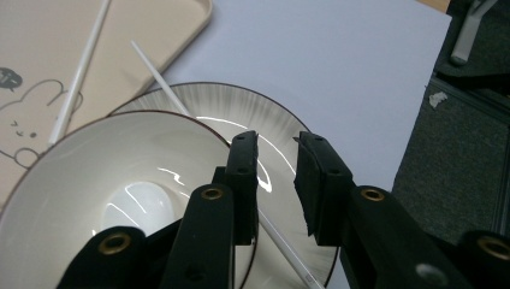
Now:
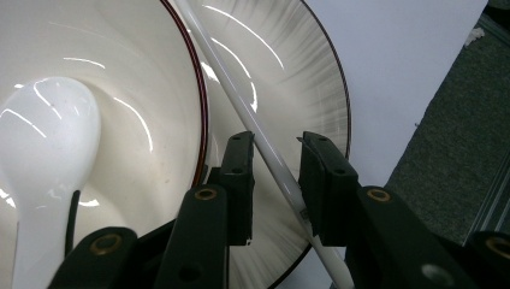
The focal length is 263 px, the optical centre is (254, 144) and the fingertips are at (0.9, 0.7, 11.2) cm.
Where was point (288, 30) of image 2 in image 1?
[289, 136]
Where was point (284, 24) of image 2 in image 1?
[286, 132]
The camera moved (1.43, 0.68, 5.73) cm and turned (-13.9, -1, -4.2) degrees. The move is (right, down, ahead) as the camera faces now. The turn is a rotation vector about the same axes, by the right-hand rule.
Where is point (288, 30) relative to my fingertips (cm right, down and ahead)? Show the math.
In image 1: (289, 136)
Lens distortion: small
With the camera's turn undone = (289, 136) rotated by (13.9, 1, 4.2) degrees = (298, 73)
Disparity in y = 73 - 30 = 43 px
Pixels from centre = 73 - 144 = -71 px
Depth = (focal length · move down - pixels from centre · move ahead) / disparity = (263 · 0.68 - (-71) · 5.73) / 43 = (178.84 - (-406.83)) / 43 = 585.67 / 43 = 13.6 cm
Right of the camera = (x - centre x) · depth / focal length = (288 - 254) · 13.6 / 263 = 1.8 cm
Down from the camera = (y - centre y) · depth / focal length = (30 - 144) · 13.6 / 263 = -5.9 cm
Offset = (right, down, depth) - fingertips = (1.8, -5.9, 13.6) - (0.9, 0.7, 11.2) = (0.9, -6.6, 2.4) cm
Between the fingers? no
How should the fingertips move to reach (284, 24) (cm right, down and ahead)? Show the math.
In image 1: (286, 132)
Lens distortion: small
With the camera's turn undone = (286, 132) rotated by (13.9, 1, 4.2) degrees = (295, 69)
Disparity in y = 69 - 24 = 45 px
Pixels from centre = 69 - 144 = -75 px
Depth = (focal length · move down - pixels from centre · move ahead) / disparity = (263 · 0.68 - (-75) · 5.73) / 45 = (178.84 - (-429.75)) / 45 = 608.59 / 45 = 13.5 cm
Right of the camera = (x - centre x) · depth / focal length = (284 - 254) · 13.5 / 263 = 1.5 cm
Down from the camera = (y - centre y) · depth / focal length = (24 - 144) · 13.5 / 263 = -6.2 cm
Offset = (right, down, depth) - fingertips = (1.5, -6.2, 13.5) - (0.9, 0.7, 11.2) = (0.6, -6.9, 2.3) cm
Between the fingers? no
